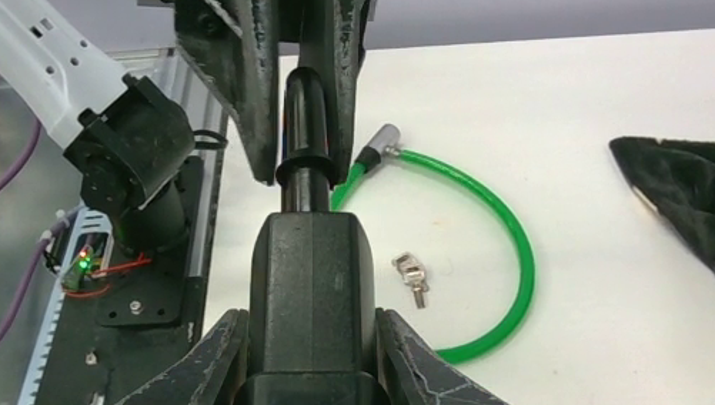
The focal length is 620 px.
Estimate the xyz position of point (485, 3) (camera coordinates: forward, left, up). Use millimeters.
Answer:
(760, -150, 234)

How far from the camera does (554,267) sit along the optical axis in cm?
51.9

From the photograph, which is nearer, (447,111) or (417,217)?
(417,217)

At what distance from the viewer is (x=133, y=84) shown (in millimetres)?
449

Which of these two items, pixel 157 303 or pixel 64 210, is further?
pixel 64 210

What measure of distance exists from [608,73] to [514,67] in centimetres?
10.0

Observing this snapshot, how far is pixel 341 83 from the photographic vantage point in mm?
149

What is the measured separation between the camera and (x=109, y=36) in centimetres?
75.7

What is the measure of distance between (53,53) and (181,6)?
0.282 m

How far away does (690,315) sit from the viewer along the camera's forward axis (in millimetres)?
485

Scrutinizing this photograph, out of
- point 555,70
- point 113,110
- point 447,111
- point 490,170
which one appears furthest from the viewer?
point 555,70

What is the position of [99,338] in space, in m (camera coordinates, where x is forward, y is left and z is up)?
(0.472, 0.206, -0.108)

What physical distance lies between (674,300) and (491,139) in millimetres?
228

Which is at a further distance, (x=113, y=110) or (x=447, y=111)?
(x=447, y=111)

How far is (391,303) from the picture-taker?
498mm

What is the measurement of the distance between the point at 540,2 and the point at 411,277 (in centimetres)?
42.9

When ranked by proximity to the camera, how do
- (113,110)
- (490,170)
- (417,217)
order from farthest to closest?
(490,170)
(417,217)
(113,110)

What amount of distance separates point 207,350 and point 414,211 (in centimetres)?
46.5

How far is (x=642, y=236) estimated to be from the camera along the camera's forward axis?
542 millimetres

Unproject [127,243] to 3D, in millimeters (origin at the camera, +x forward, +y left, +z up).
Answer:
(508, 194, -34)

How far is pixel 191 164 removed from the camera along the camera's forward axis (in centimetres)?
60.2

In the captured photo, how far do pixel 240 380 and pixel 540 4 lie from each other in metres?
0.744

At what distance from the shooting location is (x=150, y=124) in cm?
45.0
